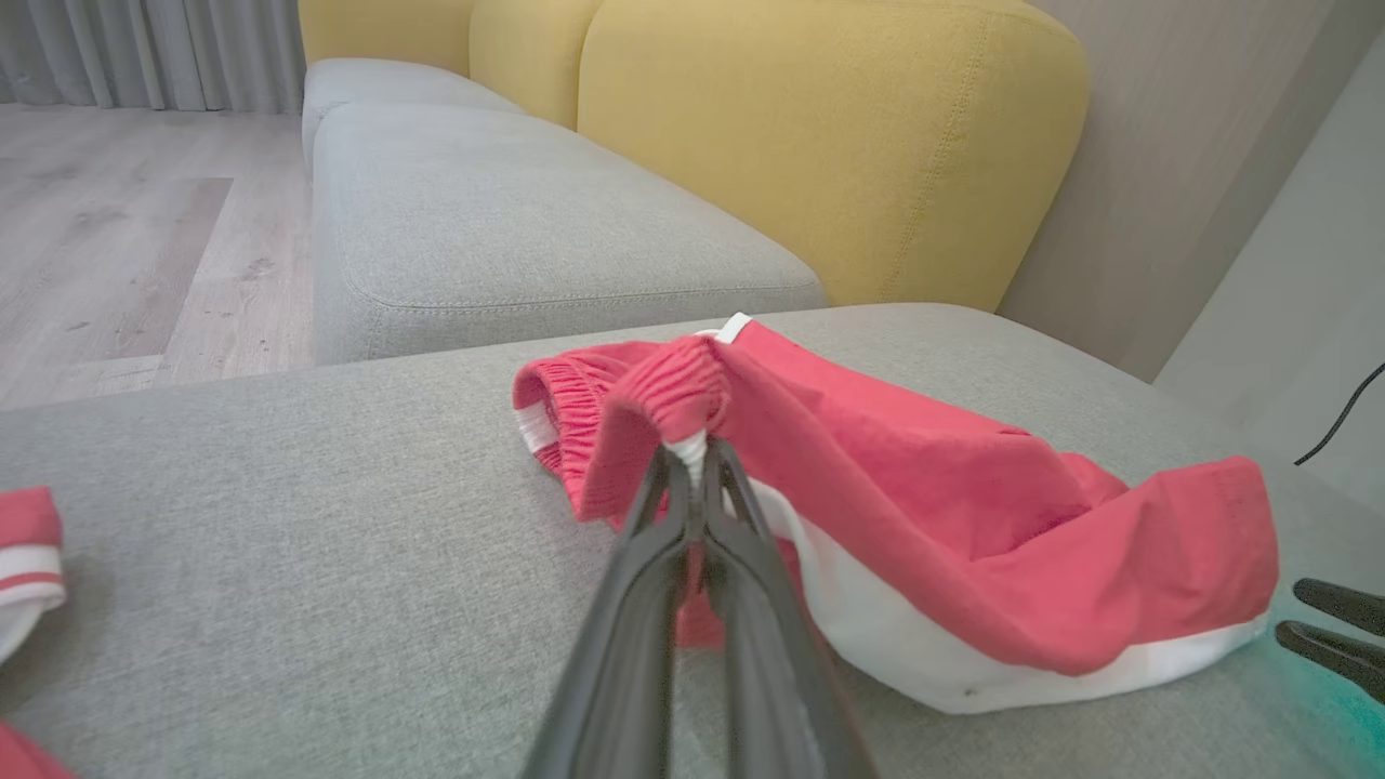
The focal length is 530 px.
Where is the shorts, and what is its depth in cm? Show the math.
Location: (932, 507)
Opposite edges: (519, 420), (1257, 631)
Apparent size = √((1257 - 519)² + (631 - 420)²) = 768 px
True size ≈ 31.6 cm
Depth = focal length × true size / apparent size = 530 × 31.6 / 768 = 21.8 cm
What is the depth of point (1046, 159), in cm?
66.8
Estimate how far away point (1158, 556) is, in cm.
20.5
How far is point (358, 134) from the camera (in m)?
0.830
